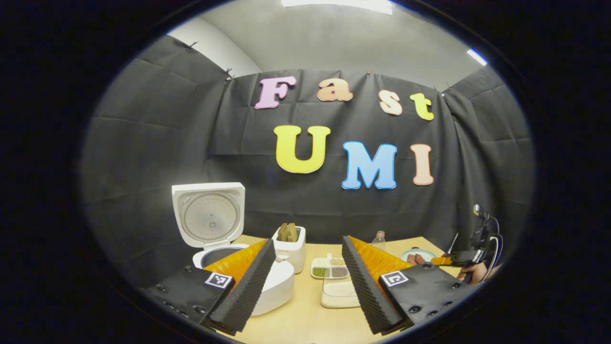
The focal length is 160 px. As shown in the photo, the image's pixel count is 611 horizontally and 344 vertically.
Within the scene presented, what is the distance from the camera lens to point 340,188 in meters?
0.945

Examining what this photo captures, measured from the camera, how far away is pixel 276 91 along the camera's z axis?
101.7 centimetres

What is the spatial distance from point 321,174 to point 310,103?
58.8 centimetres

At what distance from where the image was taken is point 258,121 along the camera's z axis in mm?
1011

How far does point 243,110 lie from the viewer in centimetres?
101.5

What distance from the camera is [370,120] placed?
93.7 cm

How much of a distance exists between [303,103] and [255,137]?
44.6 centimetres

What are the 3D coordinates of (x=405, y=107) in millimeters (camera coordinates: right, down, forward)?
(744, -562, 854)

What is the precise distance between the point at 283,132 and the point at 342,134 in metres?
0.392

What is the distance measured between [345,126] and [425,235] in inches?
41.32

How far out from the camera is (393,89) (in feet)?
2.879

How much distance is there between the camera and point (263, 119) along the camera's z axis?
1.009m

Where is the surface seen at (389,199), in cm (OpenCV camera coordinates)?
(54.9, 18.6, 87.5)

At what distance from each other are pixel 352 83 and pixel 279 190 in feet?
3.554

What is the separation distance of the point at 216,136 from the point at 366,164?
1101 millimetres

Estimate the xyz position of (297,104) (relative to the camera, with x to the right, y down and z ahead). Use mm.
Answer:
(-58, -577, 1005)

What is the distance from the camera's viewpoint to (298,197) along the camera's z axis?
3.209 feet
